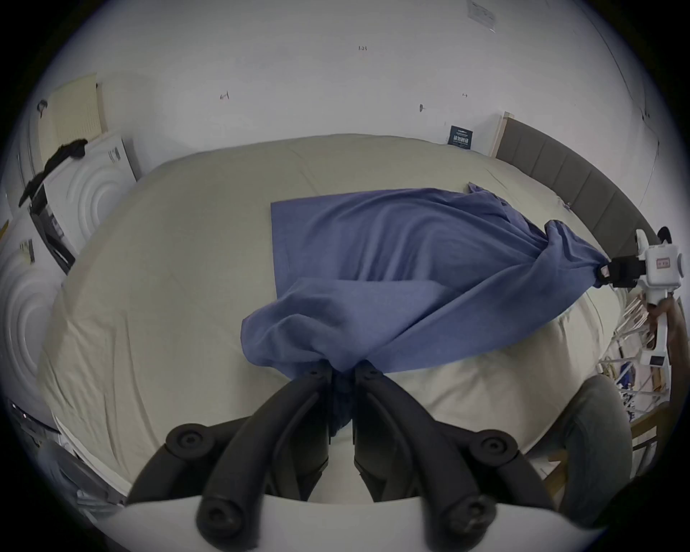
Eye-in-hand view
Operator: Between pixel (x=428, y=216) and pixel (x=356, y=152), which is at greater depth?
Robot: pixel (x=356, y=152)
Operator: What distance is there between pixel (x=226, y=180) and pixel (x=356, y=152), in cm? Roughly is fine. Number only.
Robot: 41
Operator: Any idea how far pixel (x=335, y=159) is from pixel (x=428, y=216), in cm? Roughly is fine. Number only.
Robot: 37
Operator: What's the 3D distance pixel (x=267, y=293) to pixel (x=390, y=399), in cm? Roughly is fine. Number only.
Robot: 20
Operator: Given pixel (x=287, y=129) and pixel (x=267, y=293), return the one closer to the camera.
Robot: pixel (x=267, y=293)
